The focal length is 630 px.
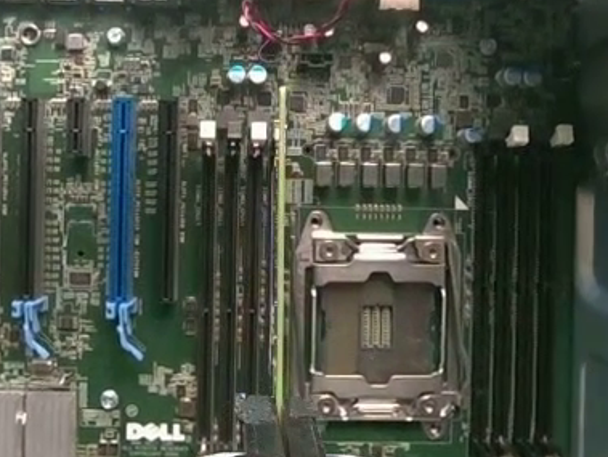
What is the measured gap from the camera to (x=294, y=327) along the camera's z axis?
0.960ft

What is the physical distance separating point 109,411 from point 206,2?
19.3 cm

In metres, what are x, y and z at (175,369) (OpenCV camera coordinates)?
(-0.059, 0.064, 0.291)

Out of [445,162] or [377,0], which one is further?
[445,162]

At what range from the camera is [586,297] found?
0.301m

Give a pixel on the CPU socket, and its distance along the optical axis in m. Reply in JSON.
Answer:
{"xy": [372, 327], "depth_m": 0.296}

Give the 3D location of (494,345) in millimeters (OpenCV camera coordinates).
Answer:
(87, 53, 303)

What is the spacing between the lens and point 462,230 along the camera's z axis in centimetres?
30.0

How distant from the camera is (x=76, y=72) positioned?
0.276 meters

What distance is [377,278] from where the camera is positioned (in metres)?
0.294

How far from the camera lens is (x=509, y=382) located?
304 millimetres

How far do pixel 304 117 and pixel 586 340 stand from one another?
162mm

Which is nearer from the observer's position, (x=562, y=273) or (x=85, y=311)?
(x=85, y=311)

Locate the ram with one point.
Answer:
(283, 249)

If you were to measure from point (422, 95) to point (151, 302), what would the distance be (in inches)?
6.17

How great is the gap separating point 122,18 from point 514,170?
0.633 feet

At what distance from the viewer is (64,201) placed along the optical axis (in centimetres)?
28.0

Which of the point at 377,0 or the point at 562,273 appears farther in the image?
the point at 562,273

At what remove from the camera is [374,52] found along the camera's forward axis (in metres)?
0.289
